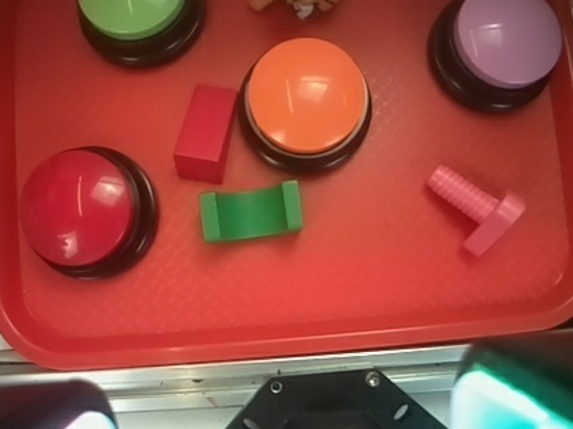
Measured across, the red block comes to 3.1 cm.
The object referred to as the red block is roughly 6.4 cm long.
